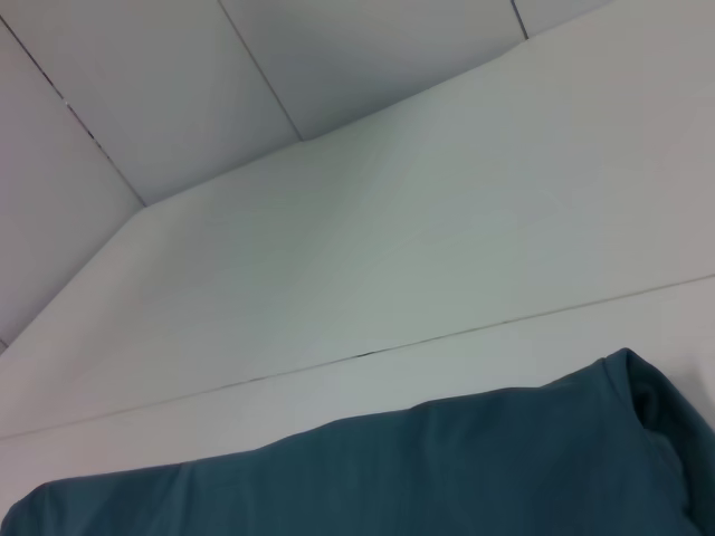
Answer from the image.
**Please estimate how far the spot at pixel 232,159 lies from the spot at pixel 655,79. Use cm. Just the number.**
72.1

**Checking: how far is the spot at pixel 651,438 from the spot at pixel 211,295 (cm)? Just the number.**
55.5

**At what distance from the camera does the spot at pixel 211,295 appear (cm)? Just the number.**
77.2

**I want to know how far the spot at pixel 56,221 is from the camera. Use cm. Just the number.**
114.4

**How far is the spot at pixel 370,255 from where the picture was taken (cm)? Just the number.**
64.9

